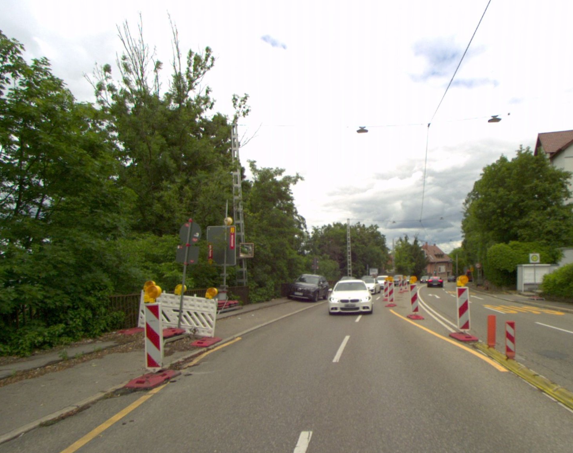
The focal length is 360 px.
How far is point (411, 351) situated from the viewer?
295 inches

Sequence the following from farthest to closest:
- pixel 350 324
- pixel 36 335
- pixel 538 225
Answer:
pixel 538 225 → pixel 350 324 → pixel 36 335

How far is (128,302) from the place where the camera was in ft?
33.2

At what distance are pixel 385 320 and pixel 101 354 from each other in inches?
361

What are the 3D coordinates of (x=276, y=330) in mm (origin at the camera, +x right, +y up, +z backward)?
(-275, -3445, -11669)

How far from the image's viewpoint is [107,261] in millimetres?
9712

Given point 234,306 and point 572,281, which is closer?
point 234,306

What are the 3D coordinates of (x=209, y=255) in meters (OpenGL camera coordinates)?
(-2.97, -1.24, -14.94)

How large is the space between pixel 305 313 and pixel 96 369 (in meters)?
11.1

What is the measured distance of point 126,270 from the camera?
10.9 meters

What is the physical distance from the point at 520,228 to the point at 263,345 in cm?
3007

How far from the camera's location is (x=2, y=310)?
6380 millimetres

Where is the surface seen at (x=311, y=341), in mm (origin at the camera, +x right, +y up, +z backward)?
(706, -3079, -9247)

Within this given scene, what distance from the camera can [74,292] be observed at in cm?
850

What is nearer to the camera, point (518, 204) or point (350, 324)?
point (350, 324)

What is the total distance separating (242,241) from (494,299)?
18.2m

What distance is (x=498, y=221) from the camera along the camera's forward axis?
3234 centimetres

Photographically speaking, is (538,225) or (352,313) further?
(538,225)

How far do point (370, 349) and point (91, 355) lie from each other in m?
5.90

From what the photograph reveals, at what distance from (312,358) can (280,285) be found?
15.2 meters

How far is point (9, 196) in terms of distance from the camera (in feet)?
33.6

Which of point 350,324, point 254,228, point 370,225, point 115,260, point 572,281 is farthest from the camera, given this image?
point 370,225

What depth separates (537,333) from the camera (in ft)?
29.8
